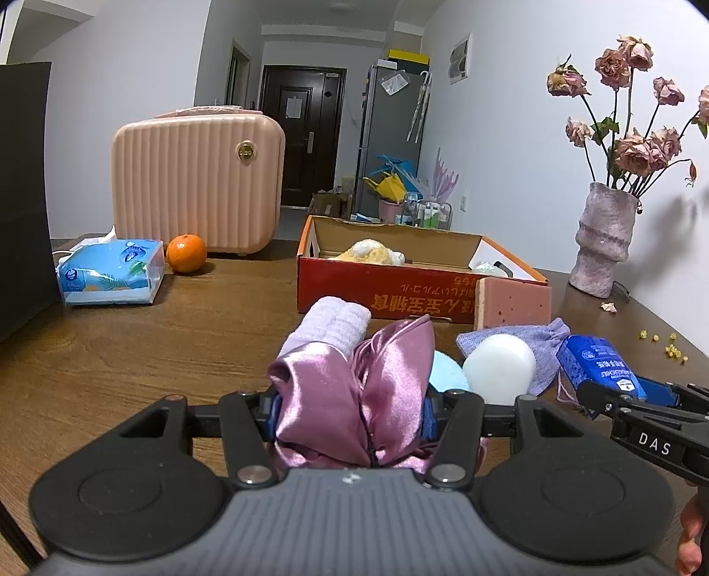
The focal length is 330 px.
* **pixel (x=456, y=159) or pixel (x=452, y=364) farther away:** pixel (x=456, y=159)
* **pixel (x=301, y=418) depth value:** 10.2 centimeters
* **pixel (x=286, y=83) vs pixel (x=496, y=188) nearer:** pixel (x=496, y=188)
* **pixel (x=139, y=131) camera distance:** 40.3 centimeters
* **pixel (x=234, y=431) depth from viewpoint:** 7.8 centimeters
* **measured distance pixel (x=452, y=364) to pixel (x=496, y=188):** 149.0 centimeters
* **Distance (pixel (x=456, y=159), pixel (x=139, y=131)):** 198.2 centimeters
